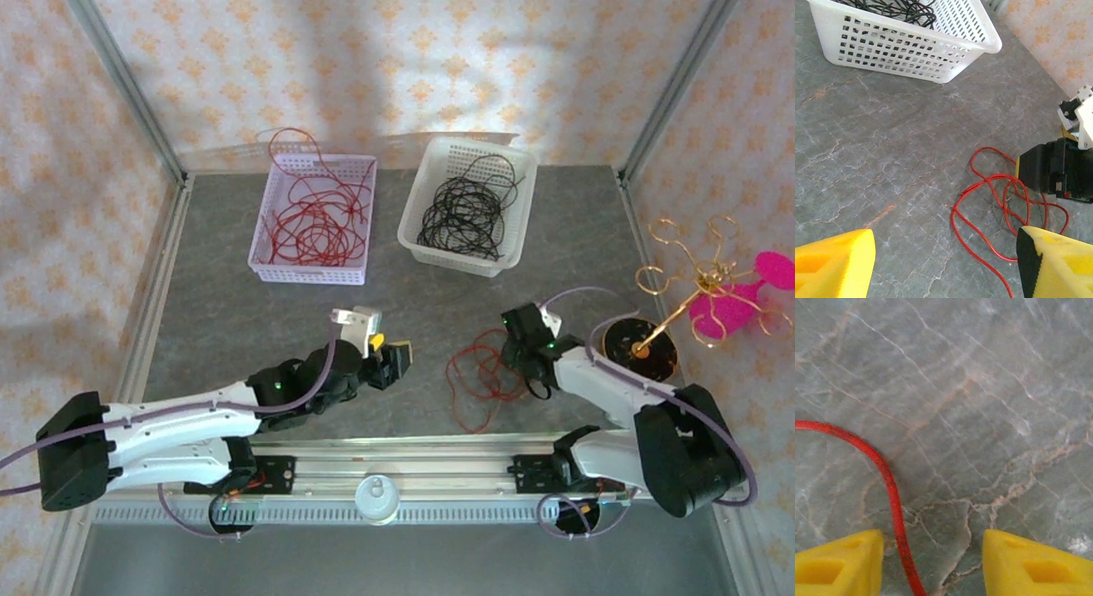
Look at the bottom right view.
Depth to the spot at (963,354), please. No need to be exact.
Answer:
The depth is 10 centimeters.
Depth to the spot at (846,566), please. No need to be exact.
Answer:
The depth is 7 centimeters.
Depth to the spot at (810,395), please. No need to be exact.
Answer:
The depth is 10 centimeters.
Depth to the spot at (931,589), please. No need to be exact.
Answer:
The depth is 10 centimeters.
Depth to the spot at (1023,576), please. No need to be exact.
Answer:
The depth is 6 centimeters.
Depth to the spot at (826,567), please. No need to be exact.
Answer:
The depth is 7 centimeters.
